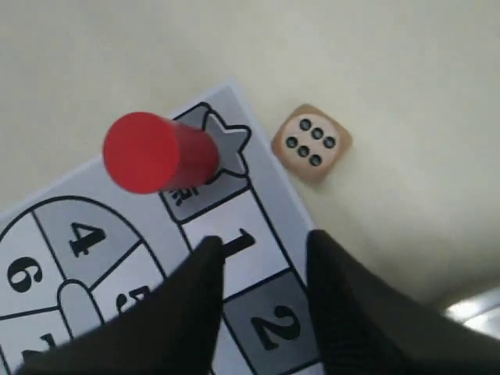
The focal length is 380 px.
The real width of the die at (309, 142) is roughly 2.8 centimeters.
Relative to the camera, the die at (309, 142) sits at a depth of 17.0 centimeters.
